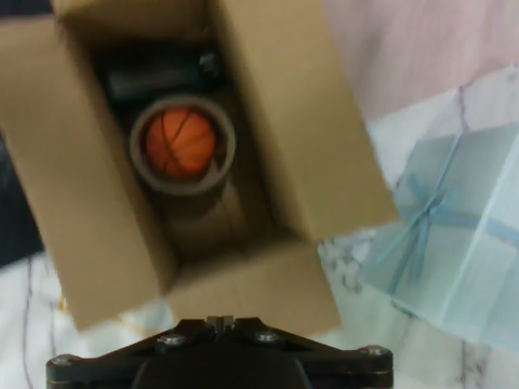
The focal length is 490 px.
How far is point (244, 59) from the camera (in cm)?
30.1
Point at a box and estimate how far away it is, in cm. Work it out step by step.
Location: (121, 266)
Endpoints: (36, 219), (354, 103)
Size in the image = √((354 - 36)² + (219 - 103)²) = 338 px
Physical size ≈ 19.9 cm
Distance = focal length × physical size / size in the image = 490 × 19.9 / 338 = 28.8 cm
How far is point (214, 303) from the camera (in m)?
0.313
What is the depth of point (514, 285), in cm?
31.6
